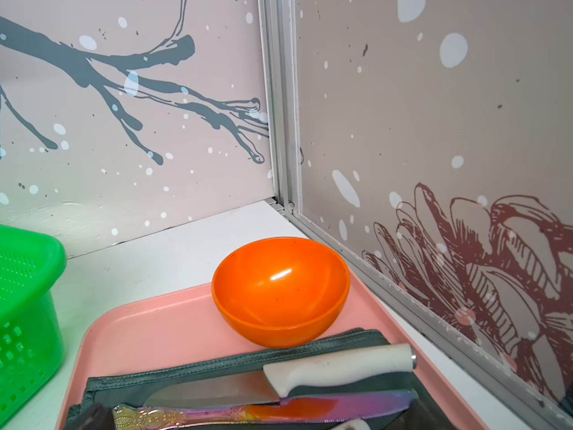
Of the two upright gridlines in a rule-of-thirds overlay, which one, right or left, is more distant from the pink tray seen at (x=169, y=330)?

Right.

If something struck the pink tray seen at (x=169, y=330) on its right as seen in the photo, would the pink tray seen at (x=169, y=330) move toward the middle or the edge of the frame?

The edge.

